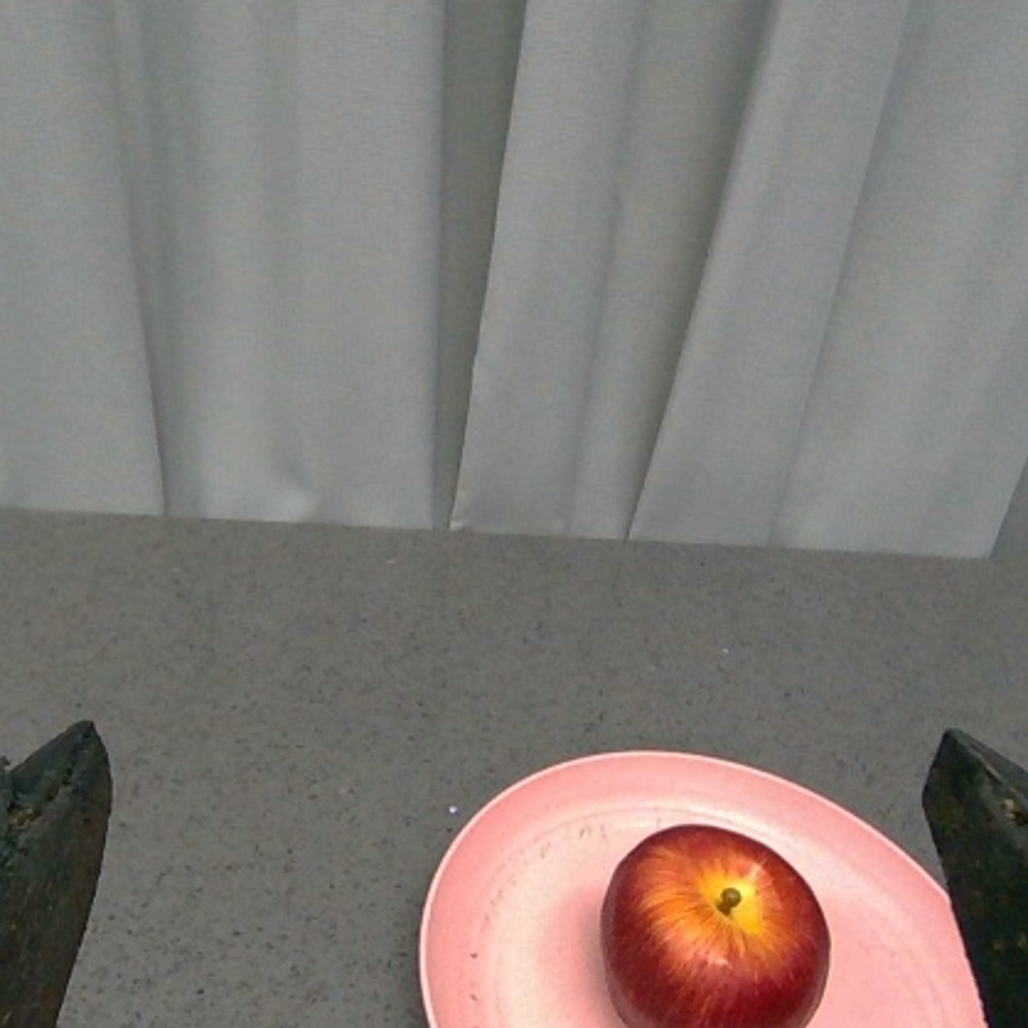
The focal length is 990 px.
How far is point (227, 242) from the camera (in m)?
0.599
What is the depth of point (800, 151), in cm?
54.9
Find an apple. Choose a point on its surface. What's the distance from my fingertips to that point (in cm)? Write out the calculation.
Where the fingertips would meet: at (518, 760), depth: about 10.2 cm
Apple: at (711, 923), depth: about 33.9 cm
Forward = object depth - fingertip depth = 33.9 - 10.2 = 23.7 cm
Right of the fingertips: about 9.1 cm
Down from the fingertips: about 10.0 cm
Straight-line distance = sqrt(forward^2 + right^2 + down^2) = sqrt(23.7^2 + 9.1^2 + 10.0^2) = 27.3 cm
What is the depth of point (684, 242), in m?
0.596
